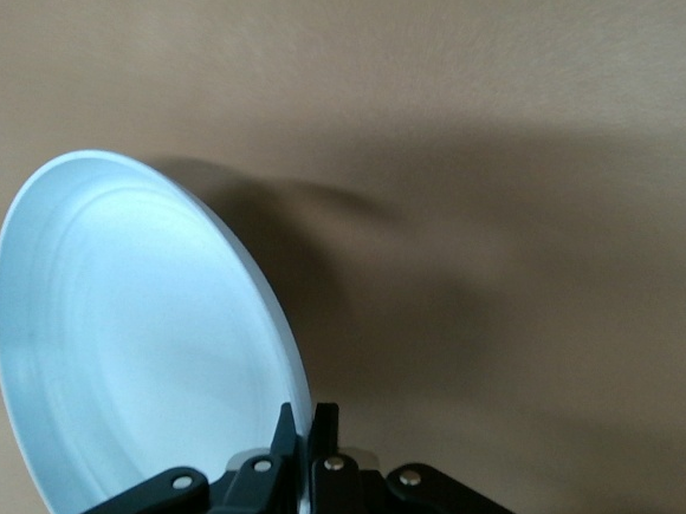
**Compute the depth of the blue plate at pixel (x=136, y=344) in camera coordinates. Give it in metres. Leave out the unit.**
0.219

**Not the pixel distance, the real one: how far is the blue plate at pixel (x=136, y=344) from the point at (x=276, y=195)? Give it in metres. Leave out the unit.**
0.099

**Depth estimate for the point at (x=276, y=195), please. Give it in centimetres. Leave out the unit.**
20.7

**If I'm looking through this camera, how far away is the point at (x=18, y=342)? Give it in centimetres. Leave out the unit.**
23.0

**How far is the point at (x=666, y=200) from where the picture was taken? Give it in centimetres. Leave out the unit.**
14.5

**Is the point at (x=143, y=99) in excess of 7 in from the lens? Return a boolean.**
True

